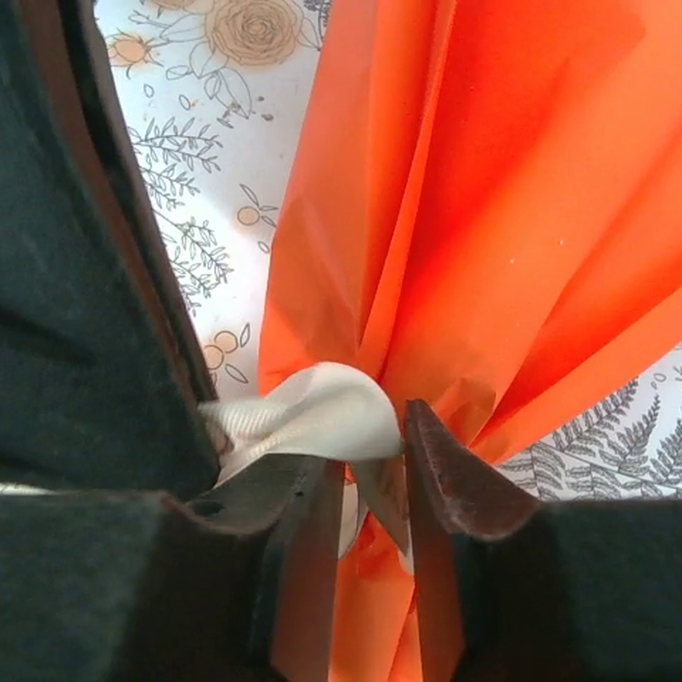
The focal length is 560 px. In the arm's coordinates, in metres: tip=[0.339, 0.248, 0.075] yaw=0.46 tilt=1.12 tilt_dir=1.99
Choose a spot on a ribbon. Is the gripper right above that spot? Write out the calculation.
Ribbon: pixel (307, 412)
Where the gripper would land: (374, 410)
Error right in the image ≈ -0.016 m
Error up in the image ≈ -0.005 m
Image right, in the arm's axes = (cos(yaw), sin(yaw)) = (cos(0.46), sin(0.46)) = (0.896, 0.444)
Image up, in the arm's axes = (-sin(yaw), cos(yaw)) = (-0.444, 0.896)
Move = error right × image right + error up × image up = -0.016 × (0.896, 0.444) + (-0.005) × (-0.444, 0.896) = (-0.012, -0.012) m
Goal = tip + move = (0.339, 0.248) + (-0.012, -0.012) = (0.327, 0.236) m
Length of the move = √((-0.012)² + (-0.012)²) = 0.017 m
Lined up (within 0.02 m)? 0.017 < 0.02, so yes
